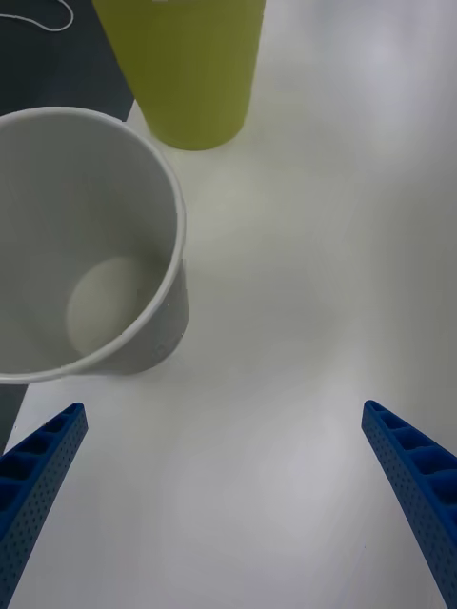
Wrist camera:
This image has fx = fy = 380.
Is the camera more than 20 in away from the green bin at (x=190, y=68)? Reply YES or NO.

NO.

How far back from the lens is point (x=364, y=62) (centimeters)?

58.4 cm.

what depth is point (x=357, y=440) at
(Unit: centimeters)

43.1 cm.

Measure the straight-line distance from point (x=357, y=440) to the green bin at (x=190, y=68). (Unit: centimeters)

45.1 cm.

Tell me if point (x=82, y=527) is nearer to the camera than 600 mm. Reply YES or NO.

YES.

